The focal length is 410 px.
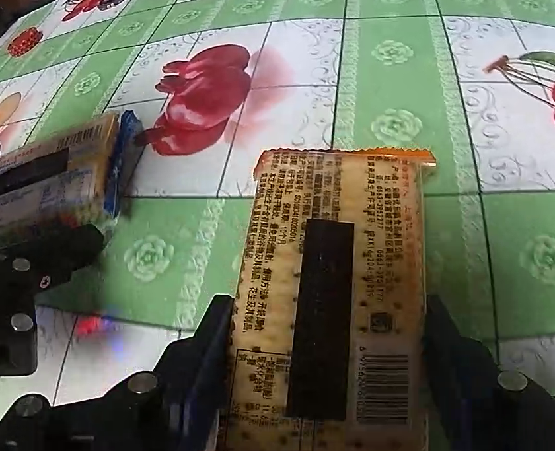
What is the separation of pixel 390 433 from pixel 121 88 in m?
0.236

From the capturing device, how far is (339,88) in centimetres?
18.9

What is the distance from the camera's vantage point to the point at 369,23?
21.7 centimetres

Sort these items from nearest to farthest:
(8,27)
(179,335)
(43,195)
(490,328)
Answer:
(490,328) → (179,335) → (43,195) → (8,27)

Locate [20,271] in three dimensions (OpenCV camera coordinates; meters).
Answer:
(-0.086, 0.017, 0.115)

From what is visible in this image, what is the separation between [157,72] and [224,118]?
7.5 cm

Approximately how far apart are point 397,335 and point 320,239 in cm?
3.6

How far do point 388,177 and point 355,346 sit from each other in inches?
2.24

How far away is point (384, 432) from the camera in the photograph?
0.282 ft

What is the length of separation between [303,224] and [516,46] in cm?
17.2

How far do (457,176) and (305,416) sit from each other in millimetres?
108

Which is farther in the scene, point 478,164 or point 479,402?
point 478,164

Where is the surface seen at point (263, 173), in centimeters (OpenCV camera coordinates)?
(-0.5, -1.7, 13.4)

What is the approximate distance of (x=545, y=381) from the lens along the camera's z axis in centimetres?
10.0

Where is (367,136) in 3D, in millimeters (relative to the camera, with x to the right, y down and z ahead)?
(39, -38, 170)

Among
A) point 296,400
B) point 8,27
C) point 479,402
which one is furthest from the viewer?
point 8,27

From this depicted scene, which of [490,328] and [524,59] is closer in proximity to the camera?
[490,328]

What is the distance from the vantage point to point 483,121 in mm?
160

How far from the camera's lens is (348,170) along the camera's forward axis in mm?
131

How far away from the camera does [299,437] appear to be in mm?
88

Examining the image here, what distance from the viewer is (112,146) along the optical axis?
0.176 metres

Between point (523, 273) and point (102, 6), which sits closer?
point (523, 273)

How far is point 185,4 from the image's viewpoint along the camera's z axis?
0.283 metres
